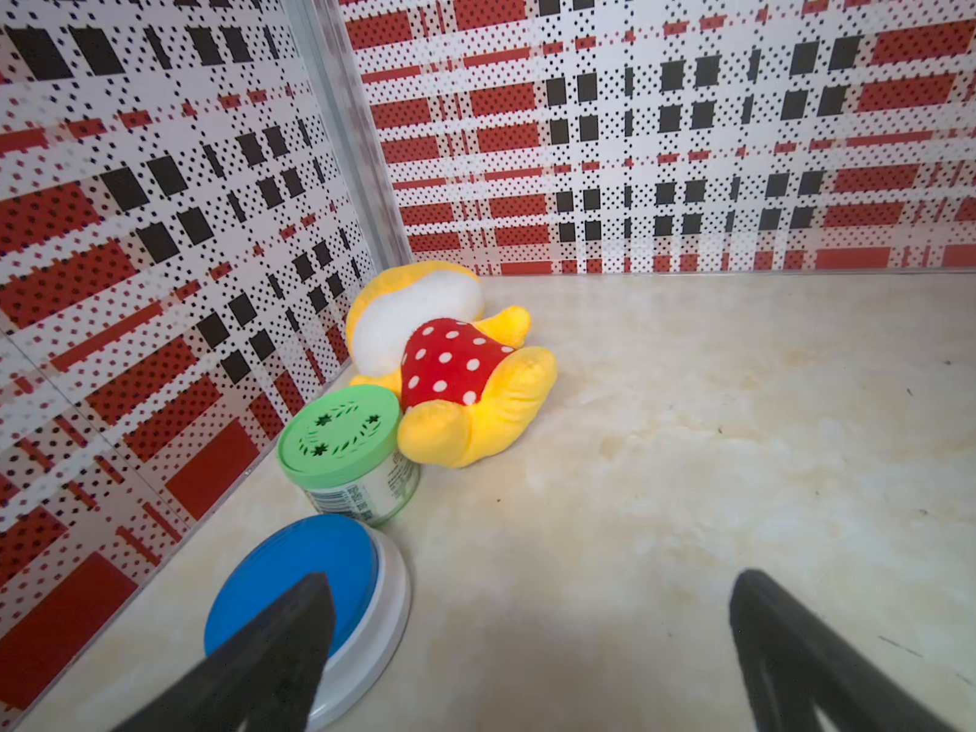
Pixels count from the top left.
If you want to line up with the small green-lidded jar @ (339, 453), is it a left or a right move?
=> left
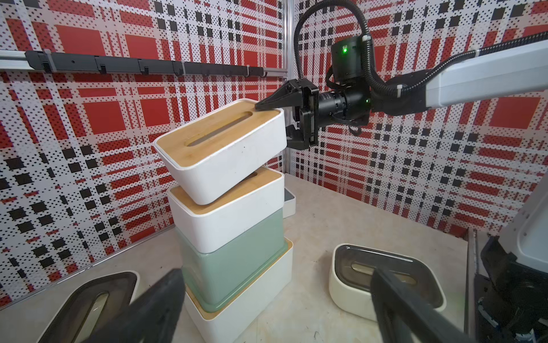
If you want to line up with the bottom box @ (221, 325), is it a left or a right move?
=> left
